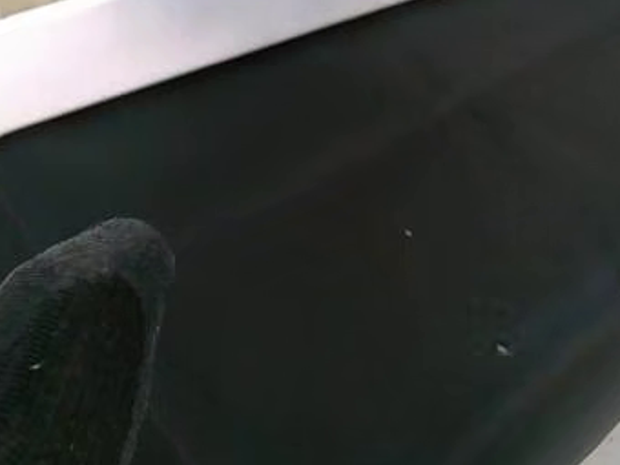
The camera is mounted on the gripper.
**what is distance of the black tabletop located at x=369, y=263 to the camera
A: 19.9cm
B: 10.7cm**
A: 19.9cm

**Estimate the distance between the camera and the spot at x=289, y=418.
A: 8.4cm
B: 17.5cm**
B: 17.5cm

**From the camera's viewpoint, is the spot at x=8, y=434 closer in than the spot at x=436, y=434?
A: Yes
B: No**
A: Yes

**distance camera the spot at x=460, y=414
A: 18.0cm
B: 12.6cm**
A: 18.0cm

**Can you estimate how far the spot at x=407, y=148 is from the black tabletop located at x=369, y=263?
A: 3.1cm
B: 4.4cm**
B: 4.4cm

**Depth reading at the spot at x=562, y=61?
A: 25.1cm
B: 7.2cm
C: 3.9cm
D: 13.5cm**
A: 25.1cm

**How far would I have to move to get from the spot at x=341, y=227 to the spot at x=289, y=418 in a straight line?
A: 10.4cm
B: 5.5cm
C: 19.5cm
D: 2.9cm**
B: 5.5cm

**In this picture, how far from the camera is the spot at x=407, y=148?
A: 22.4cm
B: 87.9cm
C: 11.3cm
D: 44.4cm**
A: 22.4cm

